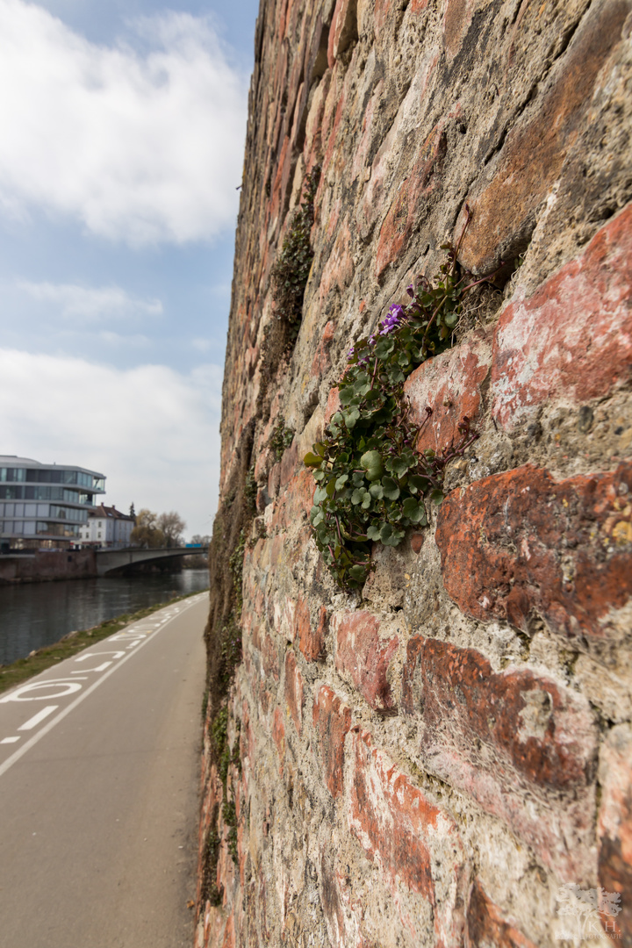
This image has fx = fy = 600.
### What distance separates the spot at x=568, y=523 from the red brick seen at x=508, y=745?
Best guess: 16.5 cm.

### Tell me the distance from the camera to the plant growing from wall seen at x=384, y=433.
About 46.7 cm.

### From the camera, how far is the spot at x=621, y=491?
Estimated at 41.9 cm.

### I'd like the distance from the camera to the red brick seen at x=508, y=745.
Roughly 42.9 cm.

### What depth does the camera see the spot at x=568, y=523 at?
Its depth is about 42.4 cm.

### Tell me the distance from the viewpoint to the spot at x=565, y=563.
The depth is 42.4 cm.

